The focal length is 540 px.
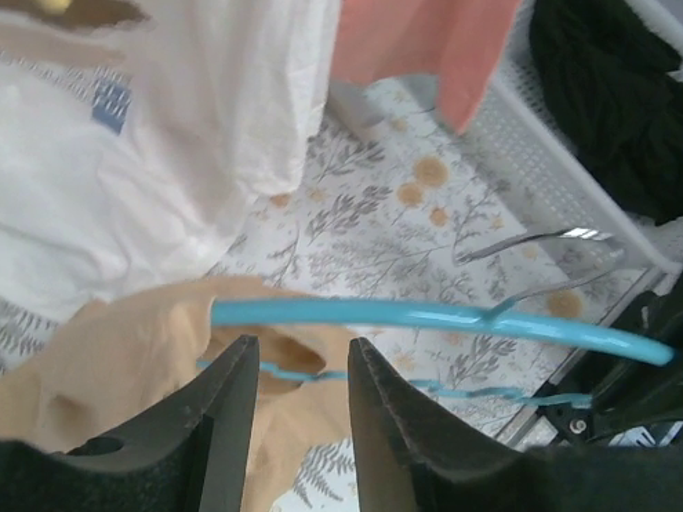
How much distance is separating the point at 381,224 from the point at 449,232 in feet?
0.25

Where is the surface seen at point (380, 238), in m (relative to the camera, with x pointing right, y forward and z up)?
(0.040, 0.569, 0.018)

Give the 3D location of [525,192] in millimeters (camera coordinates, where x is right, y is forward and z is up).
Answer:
(208, 625, 72)

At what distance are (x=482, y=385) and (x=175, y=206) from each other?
345 millimetres

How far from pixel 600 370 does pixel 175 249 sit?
1.441ft

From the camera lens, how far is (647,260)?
511 millimetres

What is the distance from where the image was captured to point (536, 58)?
660 mm

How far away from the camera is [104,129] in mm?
508

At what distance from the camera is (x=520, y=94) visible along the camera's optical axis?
2.228 ft

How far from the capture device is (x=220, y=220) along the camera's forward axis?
1.699ft

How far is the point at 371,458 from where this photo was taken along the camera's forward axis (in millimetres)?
96

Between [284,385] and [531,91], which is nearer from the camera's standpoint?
[284,385]

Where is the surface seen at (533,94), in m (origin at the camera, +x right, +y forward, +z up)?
(0.235, 0.680, 0.198)

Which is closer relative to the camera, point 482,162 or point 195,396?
point 195,396

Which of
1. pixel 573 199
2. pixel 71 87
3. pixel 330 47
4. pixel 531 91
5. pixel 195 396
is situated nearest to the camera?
pixel 195 396

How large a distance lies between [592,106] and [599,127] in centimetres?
2.4

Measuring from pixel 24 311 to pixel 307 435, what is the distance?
277mm

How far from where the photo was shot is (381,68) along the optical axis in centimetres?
49.0

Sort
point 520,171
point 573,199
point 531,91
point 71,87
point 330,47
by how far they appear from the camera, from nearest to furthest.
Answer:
point 330,47, point 71,87, point 573,199, point 520,171, point 531,91

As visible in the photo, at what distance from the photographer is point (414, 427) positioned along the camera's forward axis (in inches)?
3.36

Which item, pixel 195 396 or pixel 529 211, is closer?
pixel 195 396

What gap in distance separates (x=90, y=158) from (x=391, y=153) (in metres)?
0.32

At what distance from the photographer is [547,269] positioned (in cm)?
60.0
